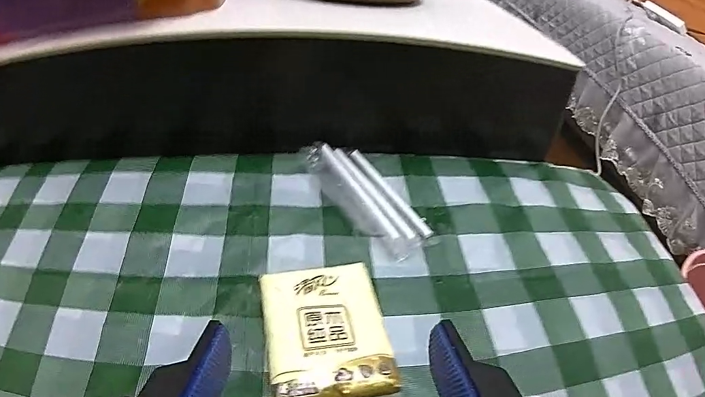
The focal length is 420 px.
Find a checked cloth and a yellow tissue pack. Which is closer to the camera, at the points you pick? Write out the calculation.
Checked cloth: pixel (30, 293), depth ~ 19.9 cm
Yellow tissue pack: pixel (333, 366), depth ~ 16.2 cm
Comparison: 16.2 < 19.9
Closer to the camera: yellow tissue pack
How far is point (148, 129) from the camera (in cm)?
28.7
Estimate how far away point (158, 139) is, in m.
0.29
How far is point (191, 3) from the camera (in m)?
0.27
